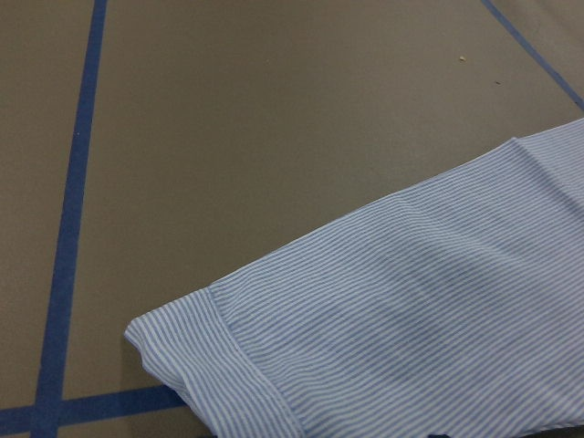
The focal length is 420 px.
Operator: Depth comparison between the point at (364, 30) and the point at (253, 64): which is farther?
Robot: The point at (364, 30)
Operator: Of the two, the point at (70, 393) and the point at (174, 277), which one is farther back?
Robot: The point at (174, 277)
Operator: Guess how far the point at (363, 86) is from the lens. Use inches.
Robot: 13.2 inches
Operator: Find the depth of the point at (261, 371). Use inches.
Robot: 7.2 inches
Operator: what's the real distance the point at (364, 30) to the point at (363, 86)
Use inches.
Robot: 3.5 inches
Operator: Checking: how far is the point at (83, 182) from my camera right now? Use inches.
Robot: 9.3 inches
